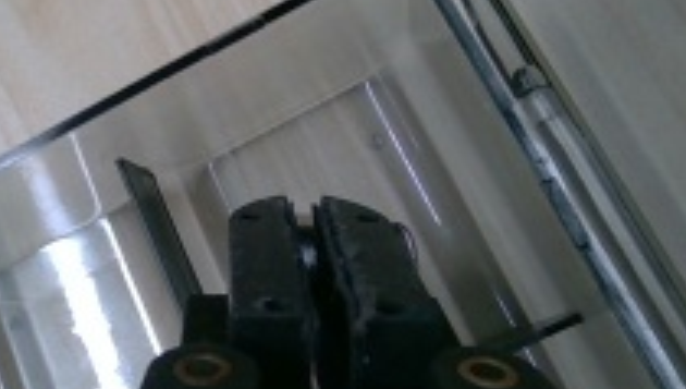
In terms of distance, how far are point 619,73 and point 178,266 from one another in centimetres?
9.7

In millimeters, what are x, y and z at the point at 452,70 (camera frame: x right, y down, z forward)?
(21, -25, 149)

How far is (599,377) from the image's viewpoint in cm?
13.9

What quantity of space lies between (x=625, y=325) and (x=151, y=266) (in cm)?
9.3

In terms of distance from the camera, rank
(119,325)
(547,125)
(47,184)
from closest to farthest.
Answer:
1. (547,125)
2. (47,184)
3. (119,325)

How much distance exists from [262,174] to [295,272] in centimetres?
6.9

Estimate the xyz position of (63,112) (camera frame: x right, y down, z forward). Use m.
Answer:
(-0.066, -0.019, 0.160)

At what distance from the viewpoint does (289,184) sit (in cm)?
15.1

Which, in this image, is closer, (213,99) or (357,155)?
(213,99)

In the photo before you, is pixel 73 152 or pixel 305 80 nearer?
pixel 73 152

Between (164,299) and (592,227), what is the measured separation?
0.286 feet

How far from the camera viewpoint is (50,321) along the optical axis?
15.0cm

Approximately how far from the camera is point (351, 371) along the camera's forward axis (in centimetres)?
7.5

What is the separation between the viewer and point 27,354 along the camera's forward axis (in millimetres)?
149

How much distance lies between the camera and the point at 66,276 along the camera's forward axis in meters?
0.151

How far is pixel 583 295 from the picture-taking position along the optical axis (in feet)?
0.462

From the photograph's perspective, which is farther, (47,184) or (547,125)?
(47,184)

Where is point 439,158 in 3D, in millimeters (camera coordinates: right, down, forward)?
(19, -7, 149)

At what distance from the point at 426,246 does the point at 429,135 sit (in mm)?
23

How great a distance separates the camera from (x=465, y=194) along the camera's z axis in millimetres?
147

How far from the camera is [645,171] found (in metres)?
0.146

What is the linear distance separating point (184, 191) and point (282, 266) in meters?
0.073

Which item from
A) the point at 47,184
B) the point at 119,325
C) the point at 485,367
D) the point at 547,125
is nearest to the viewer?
the point at 485,367
